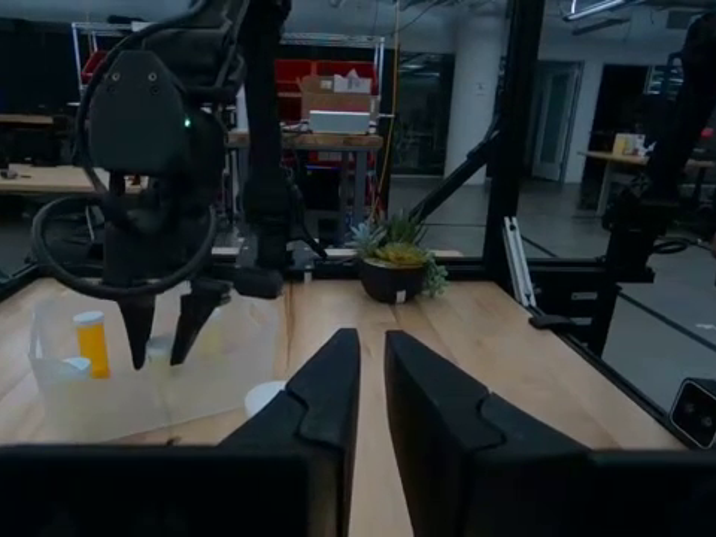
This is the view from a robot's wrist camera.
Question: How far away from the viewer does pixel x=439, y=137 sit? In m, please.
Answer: about 5.288 metres

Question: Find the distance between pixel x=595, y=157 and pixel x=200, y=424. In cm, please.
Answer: about 588.1 centimetres

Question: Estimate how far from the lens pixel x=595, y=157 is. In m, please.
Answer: about 5.423 metres

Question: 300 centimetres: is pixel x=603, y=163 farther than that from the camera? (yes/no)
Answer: yes

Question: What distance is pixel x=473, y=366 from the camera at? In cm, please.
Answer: about 52.6 centimetres

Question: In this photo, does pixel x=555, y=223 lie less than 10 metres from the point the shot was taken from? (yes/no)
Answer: yes

